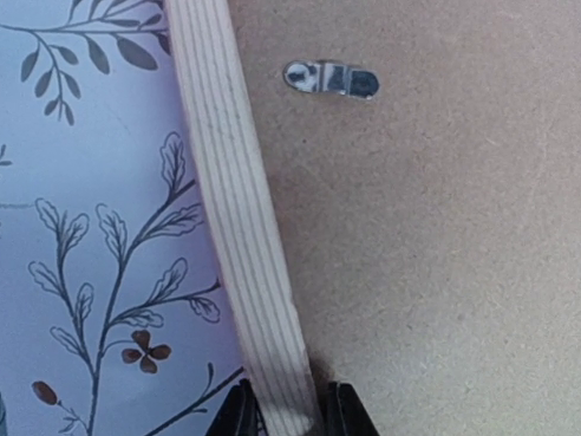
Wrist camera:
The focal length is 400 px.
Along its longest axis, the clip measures 1 inch.
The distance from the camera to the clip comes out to 4 inches.
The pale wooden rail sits 3 inches from the camera.
